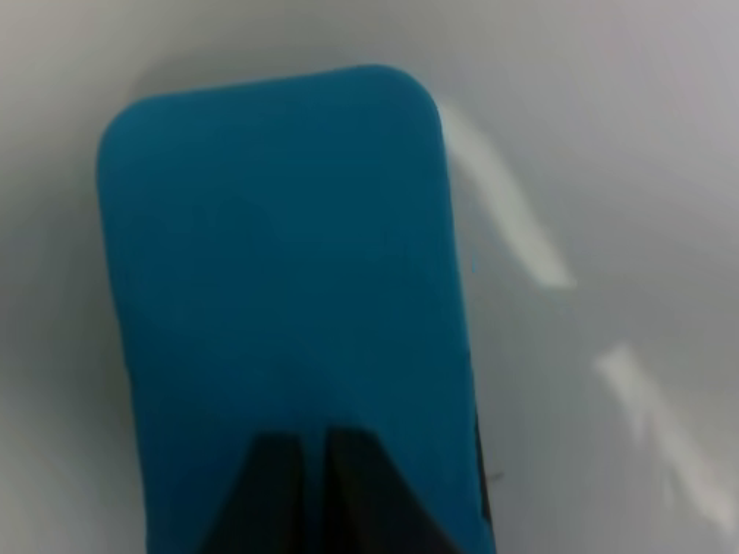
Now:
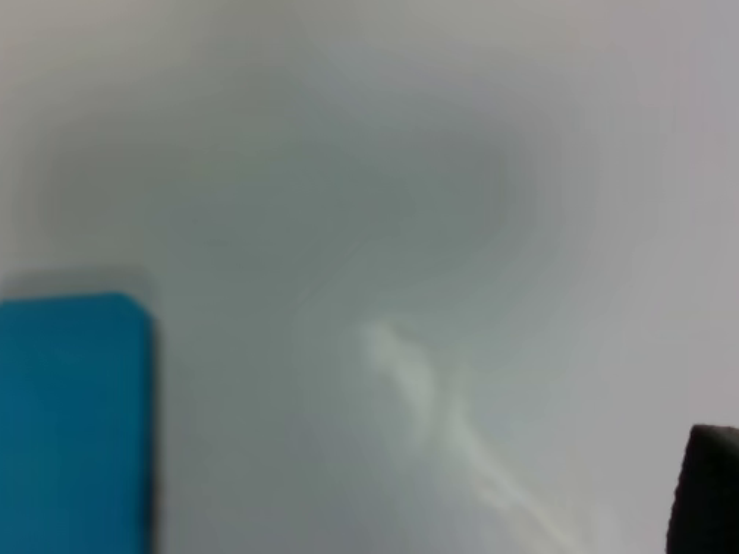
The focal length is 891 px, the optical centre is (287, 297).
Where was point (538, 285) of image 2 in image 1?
out of view
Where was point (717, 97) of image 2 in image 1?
out of view
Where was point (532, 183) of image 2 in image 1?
out of view
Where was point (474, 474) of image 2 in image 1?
out of view
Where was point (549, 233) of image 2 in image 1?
out of view
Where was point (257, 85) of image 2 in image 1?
out of view
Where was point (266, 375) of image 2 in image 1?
out of view
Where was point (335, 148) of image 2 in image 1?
out of view
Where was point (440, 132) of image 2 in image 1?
out of view
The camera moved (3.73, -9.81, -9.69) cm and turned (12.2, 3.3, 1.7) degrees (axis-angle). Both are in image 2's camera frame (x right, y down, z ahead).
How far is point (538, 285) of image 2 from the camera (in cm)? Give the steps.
Same point in image 1: out of view, so can't triangulate
Depth ≈ 27.7 cm
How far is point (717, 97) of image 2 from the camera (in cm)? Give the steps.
Same point in image 1: out of view, so can't triangulate
Depth ≈ 29.2 cm
